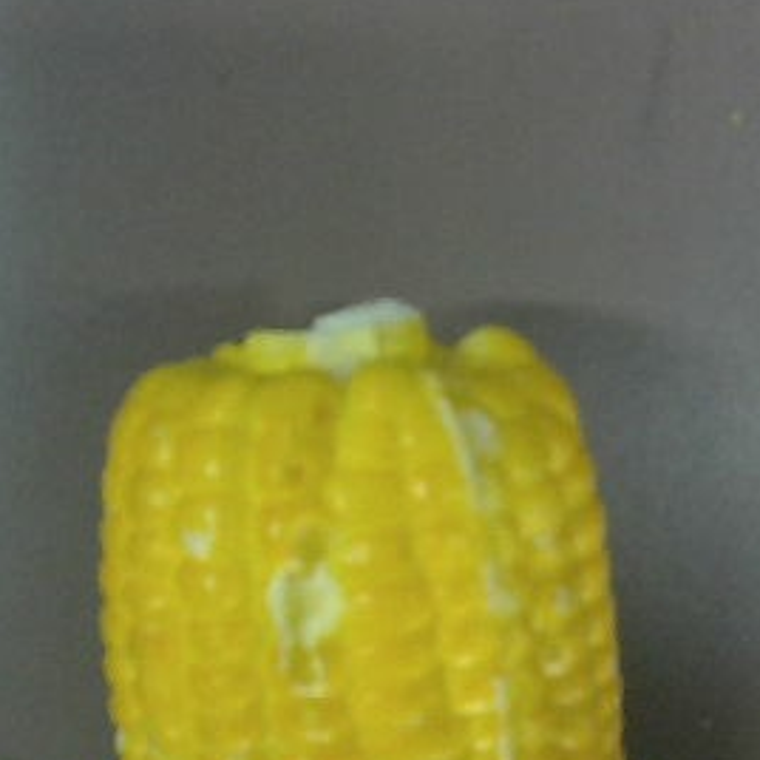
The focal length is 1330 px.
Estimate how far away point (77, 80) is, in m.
0.16
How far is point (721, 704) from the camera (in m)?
0.18
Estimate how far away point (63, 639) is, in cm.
17.7
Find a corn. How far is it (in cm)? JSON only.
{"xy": [358, 611], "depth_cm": 12.6}
